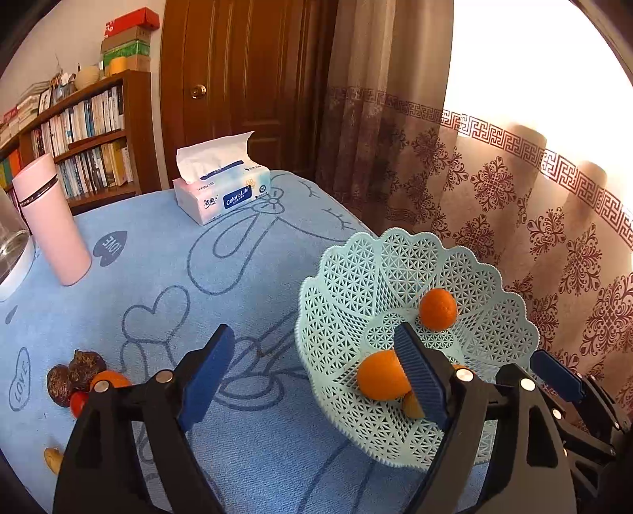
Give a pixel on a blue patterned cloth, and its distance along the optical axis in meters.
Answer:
(166,269), 0.231 meters

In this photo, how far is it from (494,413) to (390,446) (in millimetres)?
75

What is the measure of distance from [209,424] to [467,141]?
24.81 inches

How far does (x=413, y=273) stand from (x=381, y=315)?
0.058 metres

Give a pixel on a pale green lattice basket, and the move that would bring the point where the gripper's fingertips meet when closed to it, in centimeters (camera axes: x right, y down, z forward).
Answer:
[411,269], offset (10.0, -2.6, 10.5)

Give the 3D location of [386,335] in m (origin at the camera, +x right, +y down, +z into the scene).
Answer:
(0.063, 0.065, 0.197)

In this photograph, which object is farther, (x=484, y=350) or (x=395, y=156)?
(x=395, y=156)

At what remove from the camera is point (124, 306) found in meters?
0.186

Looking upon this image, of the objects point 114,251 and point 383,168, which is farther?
point 383,168

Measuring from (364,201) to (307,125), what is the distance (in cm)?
52.7

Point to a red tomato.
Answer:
[77,403]

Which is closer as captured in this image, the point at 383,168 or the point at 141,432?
the point at 141,432

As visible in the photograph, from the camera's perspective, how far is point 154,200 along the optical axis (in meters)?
0.339

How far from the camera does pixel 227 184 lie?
11.83 inches

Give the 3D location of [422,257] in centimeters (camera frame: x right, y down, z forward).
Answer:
(11.2, -0.3, 23.4)

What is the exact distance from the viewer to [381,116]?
0.676 metres

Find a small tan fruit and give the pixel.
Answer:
(54, 458)

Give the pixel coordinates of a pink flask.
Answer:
(54, 221)

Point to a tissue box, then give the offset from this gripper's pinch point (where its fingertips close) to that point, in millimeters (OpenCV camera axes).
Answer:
[223,189], offset (-120, -129, 167)

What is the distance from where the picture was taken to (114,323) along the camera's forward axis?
170 mm

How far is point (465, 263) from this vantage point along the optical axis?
0.714 ft

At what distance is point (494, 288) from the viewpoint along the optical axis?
0.641 feet

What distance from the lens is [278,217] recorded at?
1.057 feet
